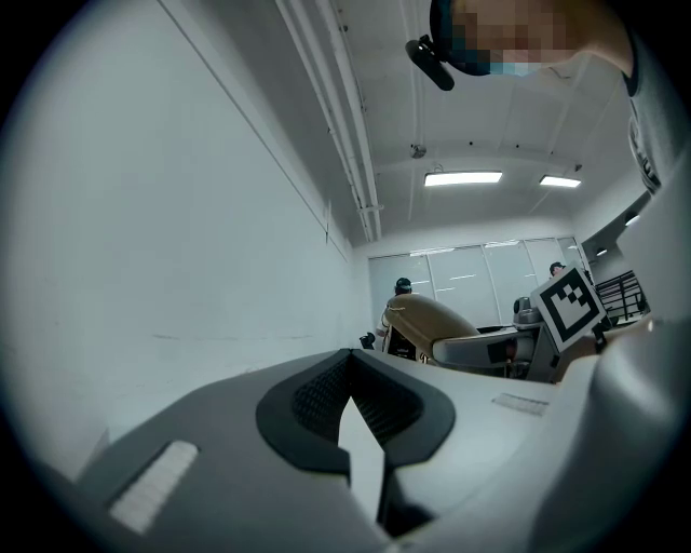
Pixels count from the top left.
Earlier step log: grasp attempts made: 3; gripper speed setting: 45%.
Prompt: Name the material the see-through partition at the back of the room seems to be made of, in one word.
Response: Glass

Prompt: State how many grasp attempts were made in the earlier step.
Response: 3 attempts

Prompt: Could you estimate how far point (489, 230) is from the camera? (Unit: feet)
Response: It's 7.7 ft away.

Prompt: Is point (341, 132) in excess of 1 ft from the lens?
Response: yes

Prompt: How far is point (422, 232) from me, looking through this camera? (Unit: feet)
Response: Depth: 8.7 ft.

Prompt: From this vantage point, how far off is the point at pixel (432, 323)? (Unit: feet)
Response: I'd estimate 0.6 ft.

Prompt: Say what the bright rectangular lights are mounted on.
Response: The ceiling

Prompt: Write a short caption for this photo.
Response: Fisheye gripper view of a white-walled workspace

